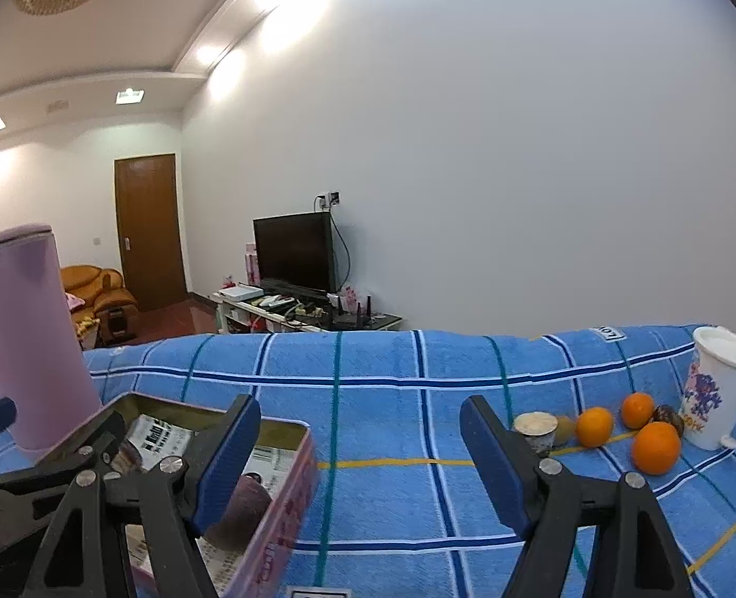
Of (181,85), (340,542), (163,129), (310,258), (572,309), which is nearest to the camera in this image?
(340,542)

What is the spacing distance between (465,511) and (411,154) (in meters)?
1.480

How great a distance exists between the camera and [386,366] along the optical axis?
29.9 cm

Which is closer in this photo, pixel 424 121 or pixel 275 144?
pixel 424 121

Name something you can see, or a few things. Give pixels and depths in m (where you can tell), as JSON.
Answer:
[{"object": "white printed mug", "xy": [721, 396]}, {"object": "blue checked cloth", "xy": [381, 372], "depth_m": 0.294}]

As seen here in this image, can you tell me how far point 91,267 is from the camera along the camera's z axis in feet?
8.889

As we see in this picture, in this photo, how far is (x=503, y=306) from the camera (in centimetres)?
126.4

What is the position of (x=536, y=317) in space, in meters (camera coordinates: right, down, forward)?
(0.671, 0.066, 1.167)

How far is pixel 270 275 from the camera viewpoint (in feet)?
7.050

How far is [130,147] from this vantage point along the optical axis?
3068mm

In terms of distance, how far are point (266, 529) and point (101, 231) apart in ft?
14.669

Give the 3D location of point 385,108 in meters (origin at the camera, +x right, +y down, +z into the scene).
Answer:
(0.094, -0.960, 1.424)

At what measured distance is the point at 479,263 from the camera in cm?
129.9

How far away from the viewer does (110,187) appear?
2.979 meters

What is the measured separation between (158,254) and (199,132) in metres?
1.693

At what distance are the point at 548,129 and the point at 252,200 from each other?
7.205ft

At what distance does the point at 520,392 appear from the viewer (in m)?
0.268

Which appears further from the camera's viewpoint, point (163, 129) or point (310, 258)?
point (163, 129)
